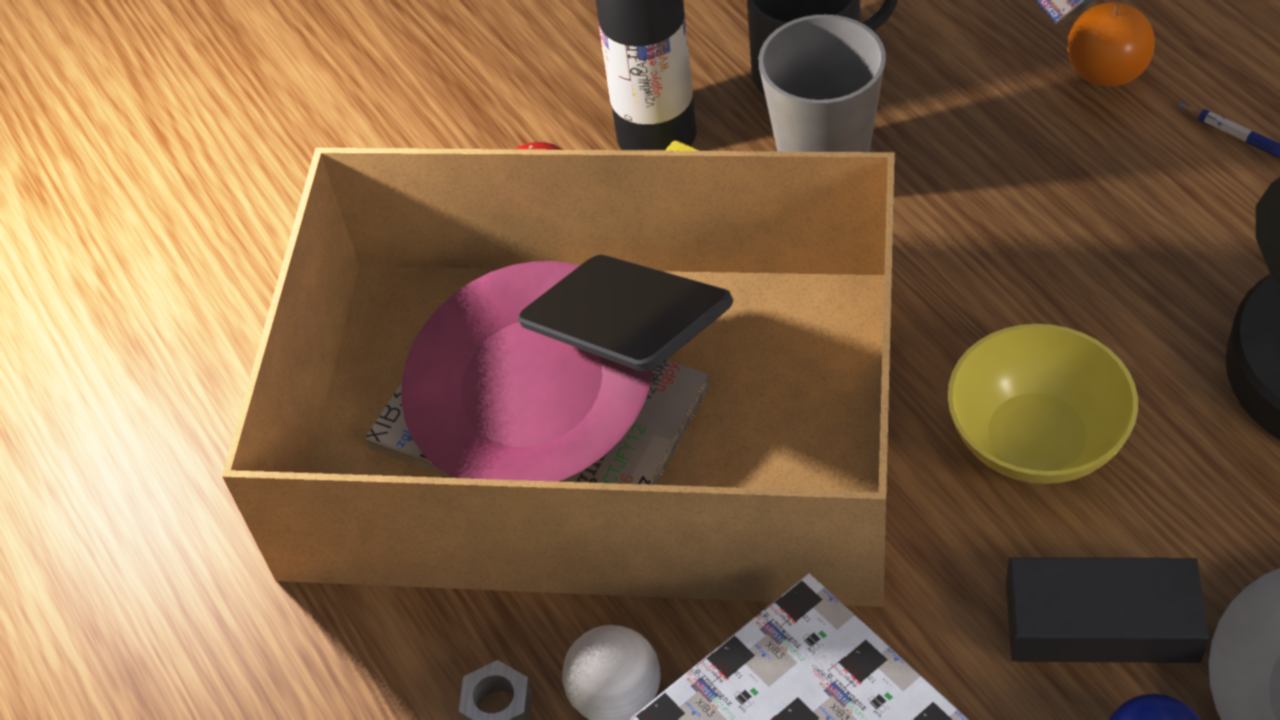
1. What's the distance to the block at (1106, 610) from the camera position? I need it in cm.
about 102.5 cm
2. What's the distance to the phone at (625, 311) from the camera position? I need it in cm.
about 109.8 cm
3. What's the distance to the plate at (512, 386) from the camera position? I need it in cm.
about 117.1 cm
